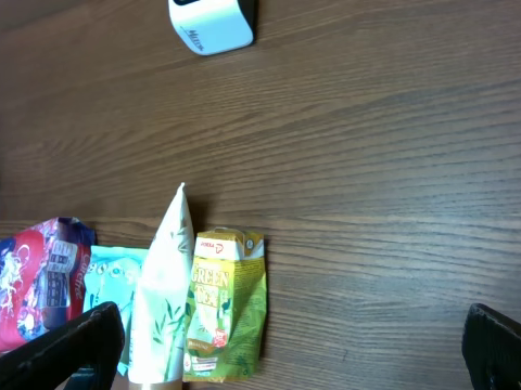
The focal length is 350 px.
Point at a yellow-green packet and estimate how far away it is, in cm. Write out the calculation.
Position in the image: (227, 290)
Edges: (186, 304), (265, 306)
Span in the image = sqrt((265 - 186)^2 + (306 - 304)^2) = 79 px
Physical span ≈ 7.2 cm
Distance = focal length * physical span / span in the image = 350 * 7.2 / 79 = 31.9 cm
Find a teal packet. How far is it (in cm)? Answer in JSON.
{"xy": [114, 271], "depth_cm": 38.1}
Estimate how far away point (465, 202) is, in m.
0.292
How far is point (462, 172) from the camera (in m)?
0.298
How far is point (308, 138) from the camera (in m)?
0.364
